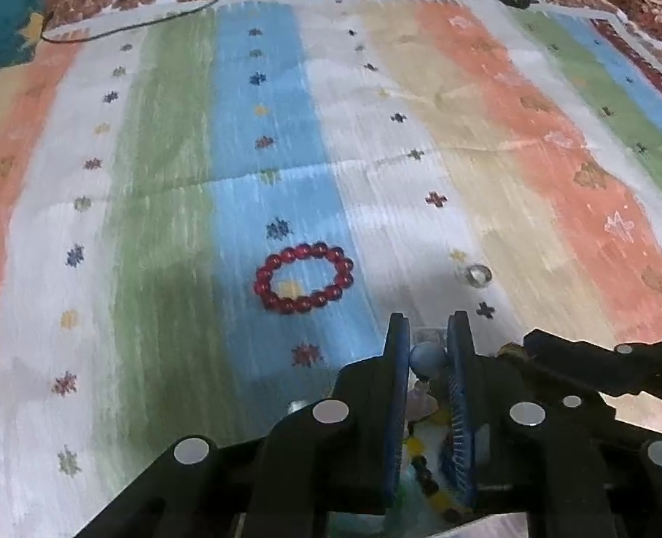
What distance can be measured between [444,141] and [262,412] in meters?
0.322

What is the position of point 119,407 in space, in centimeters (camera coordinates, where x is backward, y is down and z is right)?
(-28.4, 10.0, -15.4)

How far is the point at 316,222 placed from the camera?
0.387 meters

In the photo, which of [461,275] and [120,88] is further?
[120,88]

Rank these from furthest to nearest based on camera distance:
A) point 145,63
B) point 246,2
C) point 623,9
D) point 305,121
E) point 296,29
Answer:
point 623,9 > point 246,2 > point 296,29 > point 145,63 > point 305,121

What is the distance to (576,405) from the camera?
0.455 feet

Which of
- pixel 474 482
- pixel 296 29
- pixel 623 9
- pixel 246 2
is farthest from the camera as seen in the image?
pixel 623 9

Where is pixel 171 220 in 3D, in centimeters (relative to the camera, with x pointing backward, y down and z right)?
(-38.3, -4.0, -14.4)

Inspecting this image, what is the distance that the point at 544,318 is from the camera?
33.2 centimetres

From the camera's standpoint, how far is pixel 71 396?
0.932ft

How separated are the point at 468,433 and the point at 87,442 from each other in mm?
292

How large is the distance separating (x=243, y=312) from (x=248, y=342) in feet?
0.085

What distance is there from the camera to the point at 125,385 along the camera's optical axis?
0.966 ft

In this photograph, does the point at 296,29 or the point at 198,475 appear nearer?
the point at 198,475

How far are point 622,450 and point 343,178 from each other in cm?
37.4

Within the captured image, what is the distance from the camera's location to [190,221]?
15.14 inches

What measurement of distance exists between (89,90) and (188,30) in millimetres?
179

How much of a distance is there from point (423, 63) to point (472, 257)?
31.8 centimetres

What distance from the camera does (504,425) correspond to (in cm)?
7.2

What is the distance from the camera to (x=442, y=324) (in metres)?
0.332

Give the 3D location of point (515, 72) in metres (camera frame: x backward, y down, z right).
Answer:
(-0.547, -0.277, 0.253)

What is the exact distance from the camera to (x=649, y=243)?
381mm

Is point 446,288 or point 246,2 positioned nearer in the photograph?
point 446,288
